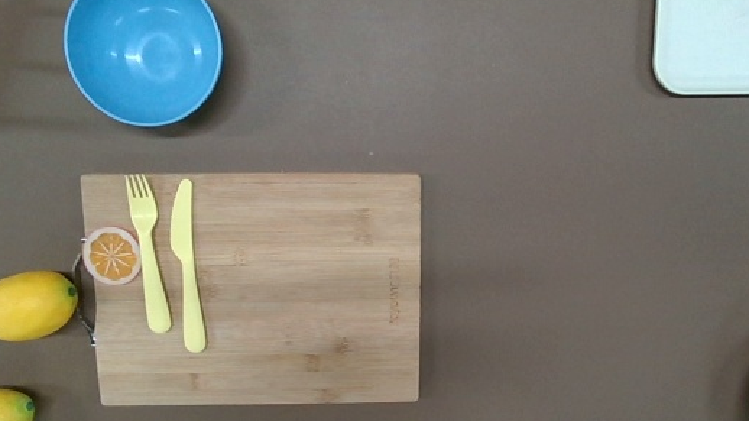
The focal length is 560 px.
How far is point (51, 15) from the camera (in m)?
0.52
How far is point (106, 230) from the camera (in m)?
0.54
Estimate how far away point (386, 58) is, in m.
0.54
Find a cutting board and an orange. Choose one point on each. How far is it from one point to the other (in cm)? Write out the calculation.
Cutting board: at (307, 258), depth ≈ 55.7 cm
Orange: at (112, 248), depth ≈ 54.5 cm
Difference in the image plane ≈ 19.0 cm
Depth difference = 55.7 − 54.5 = 1.2 cm
Total distance = √(difference in the image plane² + depth difference²) = √(19.0² + 1.2²) = 19.0 cm
